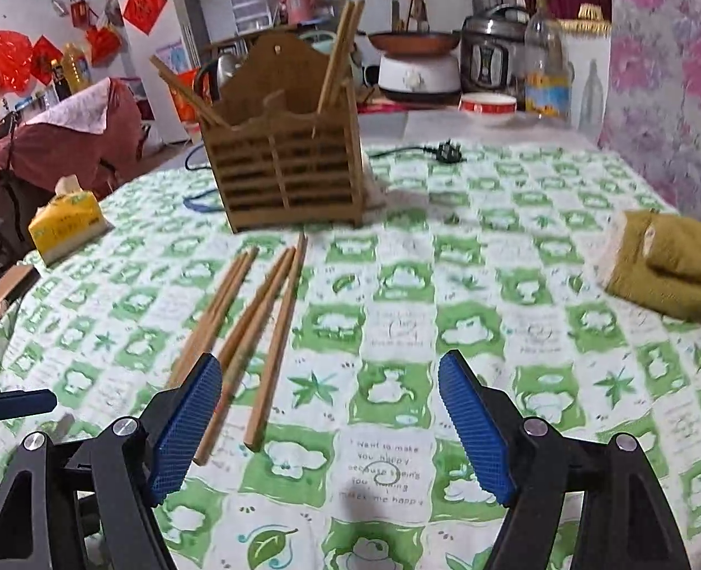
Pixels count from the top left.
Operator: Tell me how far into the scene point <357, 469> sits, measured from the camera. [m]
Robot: 0.149 m
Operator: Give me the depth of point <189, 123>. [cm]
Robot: 180.6 cm
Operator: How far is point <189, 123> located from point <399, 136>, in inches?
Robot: 70.0 in
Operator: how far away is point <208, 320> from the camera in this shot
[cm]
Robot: 24.1 cm
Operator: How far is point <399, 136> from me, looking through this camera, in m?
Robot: 0.603 m
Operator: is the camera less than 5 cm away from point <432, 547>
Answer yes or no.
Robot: No
